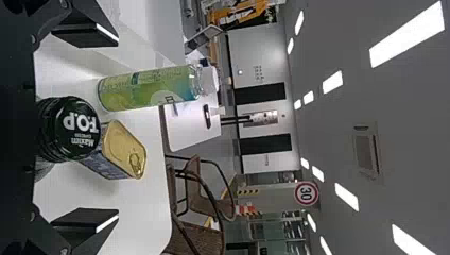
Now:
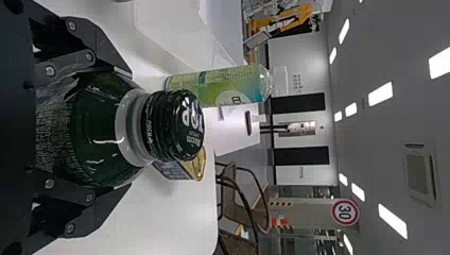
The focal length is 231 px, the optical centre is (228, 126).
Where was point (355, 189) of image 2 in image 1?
[315, 171]
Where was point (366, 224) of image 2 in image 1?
[325, 202]
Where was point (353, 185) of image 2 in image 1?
[314, 168]
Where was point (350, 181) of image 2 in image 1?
[311, 164]
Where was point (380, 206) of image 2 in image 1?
[336, 185]
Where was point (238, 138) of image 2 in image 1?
[196, 132]
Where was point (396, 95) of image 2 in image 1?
[345, 82]
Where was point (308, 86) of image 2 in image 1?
[269, 77]
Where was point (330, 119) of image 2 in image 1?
[291, 107]
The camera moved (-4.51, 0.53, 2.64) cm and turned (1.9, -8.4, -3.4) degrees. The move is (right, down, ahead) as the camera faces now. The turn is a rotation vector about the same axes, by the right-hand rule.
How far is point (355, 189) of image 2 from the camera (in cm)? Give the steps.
In image 1: (315, 171)
Lens distortion: small
Without the rotation = (315, 171) rotated by (-1.9, 8.4, 3.4) degrees = (354, 189)
Shift in x = 354 - 355 = -1 px, too small to triangulate
Depth by eye ~ 700.0 cm
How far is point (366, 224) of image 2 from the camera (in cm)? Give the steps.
In image 1: (325, 202)
Lens distortion: small
Without the rotation = (325, 202) rotated by (-1.9, 8.4, 3.4) degrees = (364, 224)
Shift in x = 364 - 366 = -2 px, too small to triangulate
Depth by eye ~ 591.6 cm
